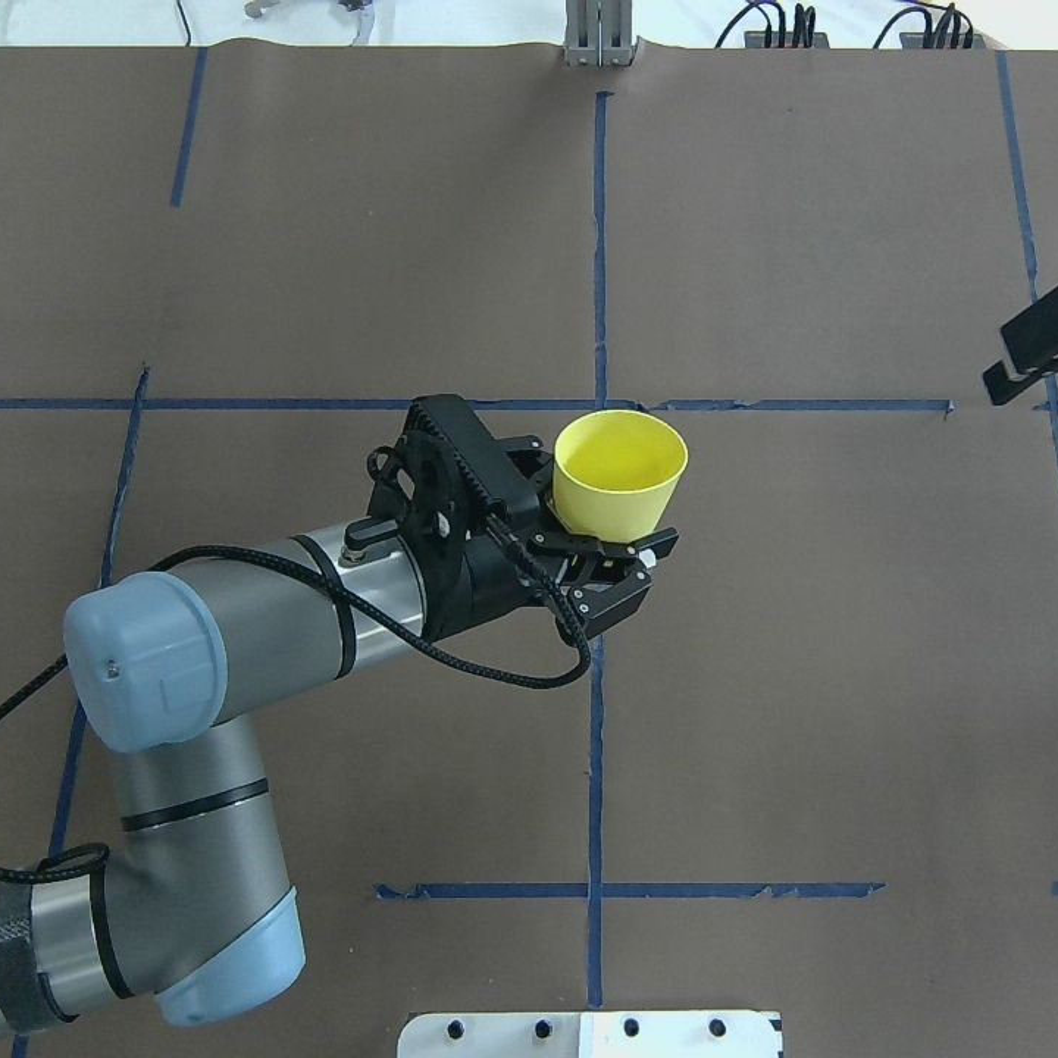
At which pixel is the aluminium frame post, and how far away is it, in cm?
(597, 33), 99.1 cm
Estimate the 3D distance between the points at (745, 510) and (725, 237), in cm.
27.7
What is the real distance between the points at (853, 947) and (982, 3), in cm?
103.4
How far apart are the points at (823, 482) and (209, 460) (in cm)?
52.3
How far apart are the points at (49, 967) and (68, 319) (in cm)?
63.0
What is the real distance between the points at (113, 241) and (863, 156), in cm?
71.0
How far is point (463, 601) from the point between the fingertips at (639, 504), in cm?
16.1
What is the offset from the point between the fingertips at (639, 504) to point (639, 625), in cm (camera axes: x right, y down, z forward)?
0.3, 9.3, 17.4
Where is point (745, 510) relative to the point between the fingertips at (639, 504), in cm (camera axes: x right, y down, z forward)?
9.2, 0.0, 21.0
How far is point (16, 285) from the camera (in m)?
0.935
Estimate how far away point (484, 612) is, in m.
0.551
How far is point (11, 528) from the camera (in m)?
0.855
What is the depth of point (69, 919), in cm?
50.6
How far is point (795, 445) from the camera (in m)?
0.889
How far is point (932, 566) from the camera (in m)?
0.852
